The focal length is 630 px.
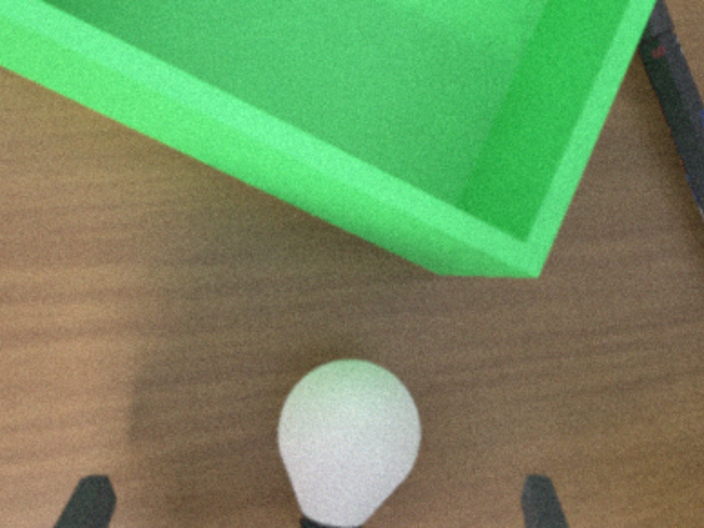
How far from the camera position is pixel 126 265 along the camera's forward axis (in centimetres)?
12.5

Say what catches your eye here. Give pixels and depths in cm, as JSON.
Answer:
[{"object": "bulb", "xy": [343, 461], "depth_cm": 10.5}]

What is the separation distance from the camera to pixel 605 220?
14.1 cm

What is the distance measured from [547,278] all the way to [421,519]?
0.058 metres

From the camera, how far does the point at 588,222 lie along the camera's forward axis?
0.460 feet

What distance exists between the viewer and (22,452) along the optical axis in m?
0.122

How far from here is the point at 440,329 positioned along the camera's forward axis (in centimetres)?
13.5

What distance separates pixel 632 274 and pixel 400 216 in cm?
7.8

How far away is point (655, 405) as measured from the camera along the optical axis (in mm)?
142

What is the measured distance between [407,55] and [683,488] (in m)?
0.116

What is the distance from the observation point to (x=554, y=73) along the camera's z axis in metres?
0.109

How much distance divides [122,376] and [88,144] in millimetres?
45

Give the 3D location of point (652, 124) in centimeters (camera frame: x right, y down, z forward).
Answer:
(6.9, -3.2, 14.3)

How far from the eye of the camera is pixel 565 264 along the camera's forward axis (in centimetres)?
13.9

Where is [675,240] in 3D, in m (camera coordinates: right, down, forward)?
(0.075, -0.005, 0.143)
